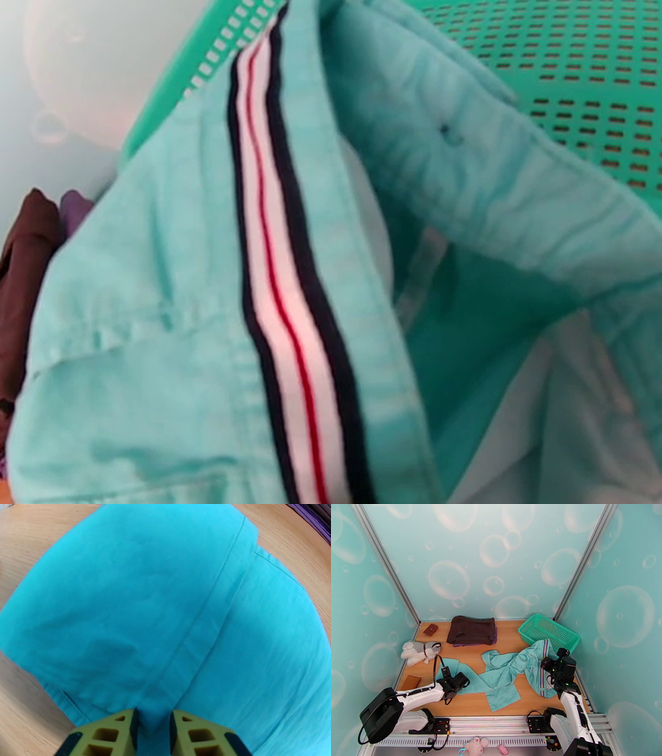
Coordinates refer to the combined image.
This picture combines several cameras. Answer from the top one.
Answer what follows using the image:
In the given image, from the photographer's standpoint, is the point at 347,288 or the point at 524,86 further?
the point at 524,86

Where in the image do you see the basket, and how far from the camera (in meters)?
[616, 43], 0.246 meters

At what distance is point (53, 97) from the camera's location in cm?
48.2

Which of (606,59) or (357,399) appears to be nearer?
(357,399)

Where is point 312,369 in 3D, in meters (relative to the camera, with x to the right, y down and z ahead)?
(-0.003, 0.021, 0.092)

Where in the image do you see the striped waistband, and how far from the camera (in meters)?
[298,366], 0.093 meters

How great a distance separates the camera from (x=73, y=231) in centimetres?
44.5

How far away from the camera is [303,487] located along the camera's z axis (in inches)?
3.53

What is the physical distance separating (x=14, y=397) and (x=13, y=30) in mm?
353

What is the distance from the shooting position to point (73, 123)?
0.515 m

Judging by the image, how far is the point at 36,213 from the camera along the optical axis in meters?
0.427

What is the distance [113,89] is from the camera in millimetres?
500

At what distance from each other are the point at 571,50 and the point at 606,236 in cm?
20.8

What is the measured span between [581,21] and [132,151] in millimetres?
281

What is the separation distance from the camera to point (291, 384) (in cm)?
9.3

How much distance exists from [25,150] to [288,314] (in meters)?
0.558

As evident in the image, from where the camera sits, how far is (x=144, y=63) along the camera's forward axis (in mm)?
491

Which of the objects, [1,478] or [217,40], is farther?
[1,478]

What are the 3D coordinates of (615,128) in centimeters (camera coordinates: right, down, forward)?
(14.1, -6.4, 22.8)
